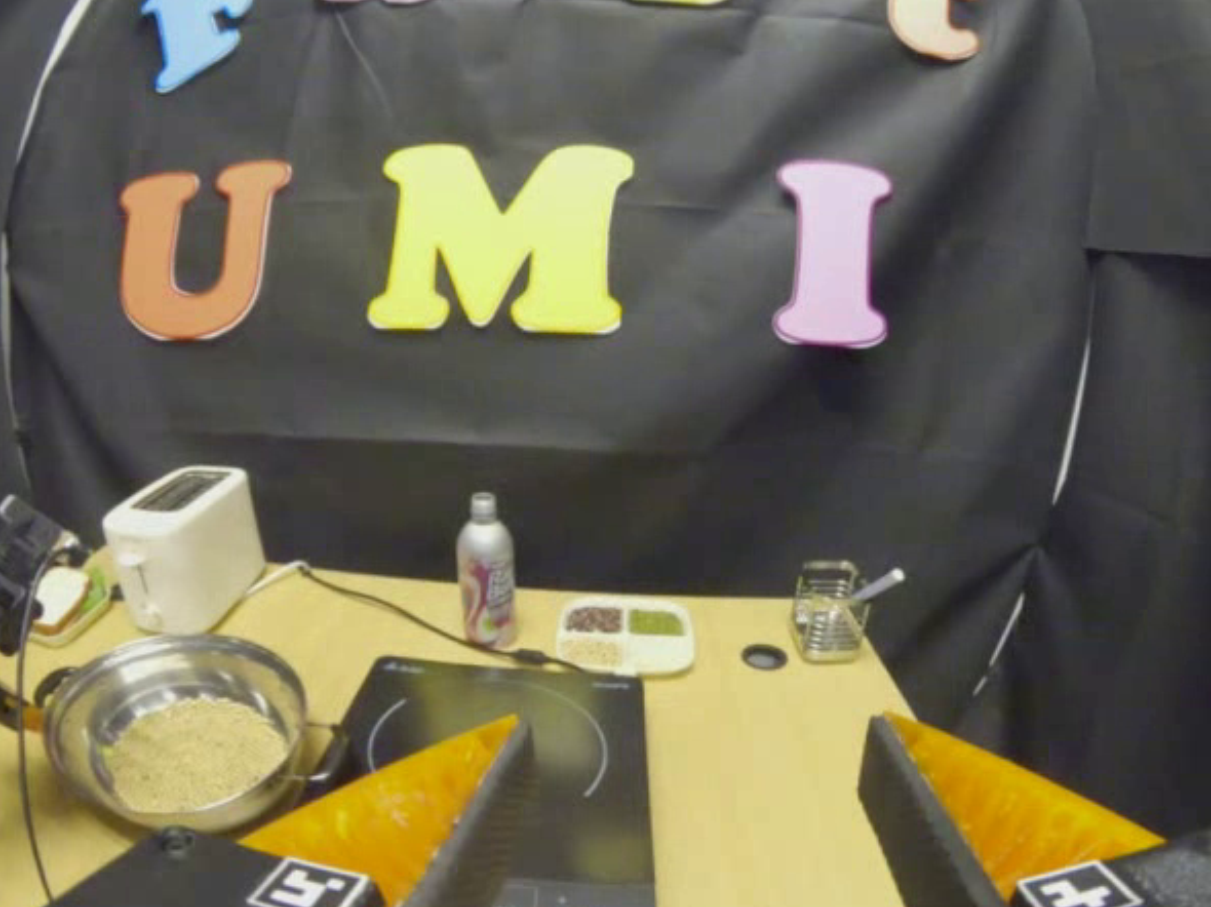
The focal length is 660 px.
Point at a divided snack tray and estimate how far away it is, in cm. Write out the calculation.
Position in the image: (629, 633)
Endpoints: (557, 631), (693, 639)
Span in the image = sqrt((693 - 557)**2 + (639 - 631)**2) = 136 px
Physical span ~ 16.8 cm
Distance = focal length * physical span / span in the image = 660 * 16.8 / 136 = 81.5 cm
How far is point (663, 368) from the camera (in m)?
0.952
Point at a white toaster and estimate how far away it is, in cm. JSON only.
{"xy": [181, 530], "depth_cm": 59.8}
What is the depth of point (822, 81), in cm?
84.1
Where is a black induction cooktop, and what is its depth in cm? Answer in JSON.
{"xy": [573, 905], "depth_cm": 34.6}
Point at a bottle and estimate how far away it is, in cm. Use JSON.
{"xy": [483, 540], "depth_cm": 72.3}
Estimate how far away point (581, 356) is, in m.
0.940
